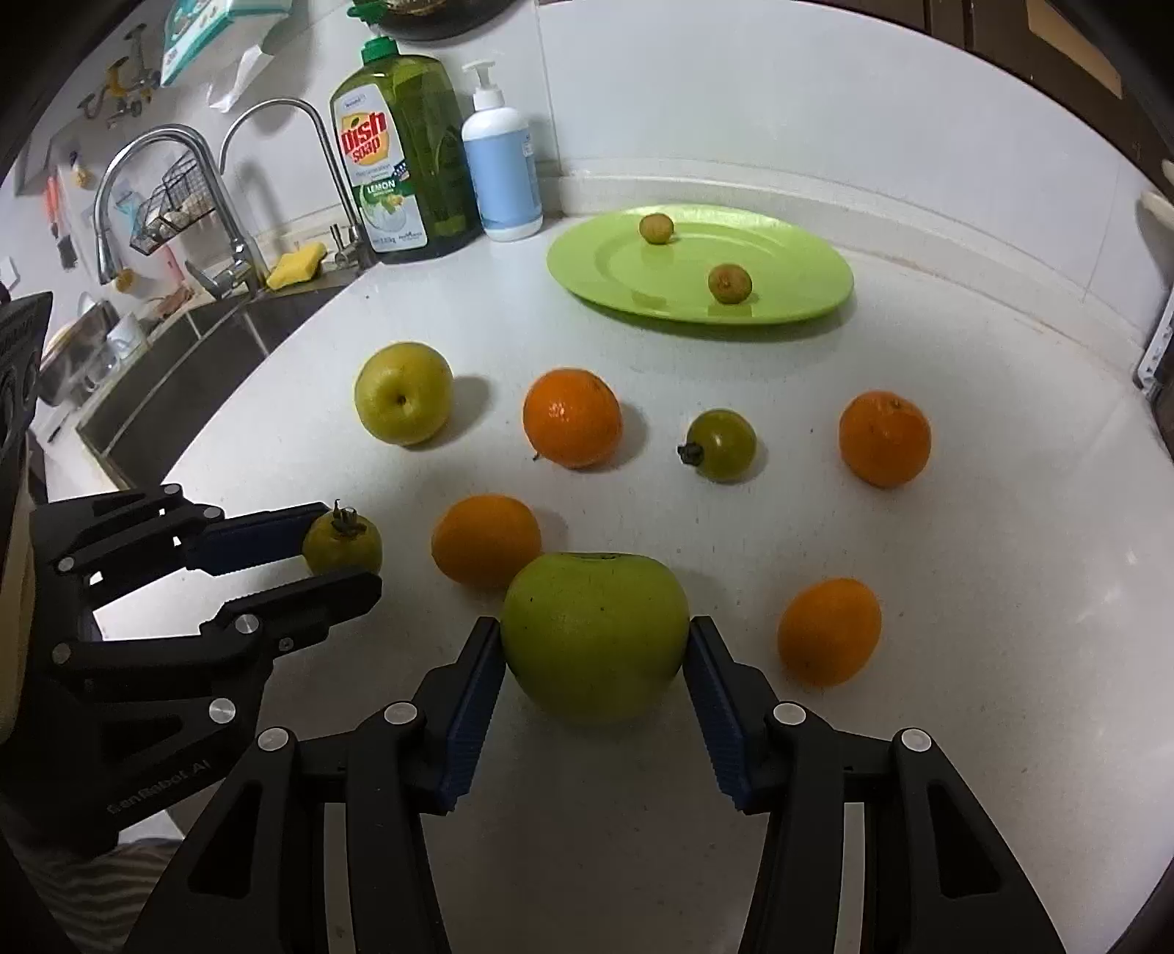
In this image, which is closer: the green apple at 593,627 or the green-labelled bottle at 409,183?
green apple
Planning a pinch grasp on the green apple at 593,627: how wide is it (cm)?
4.5
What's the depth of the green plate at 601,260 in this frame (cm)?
29.6
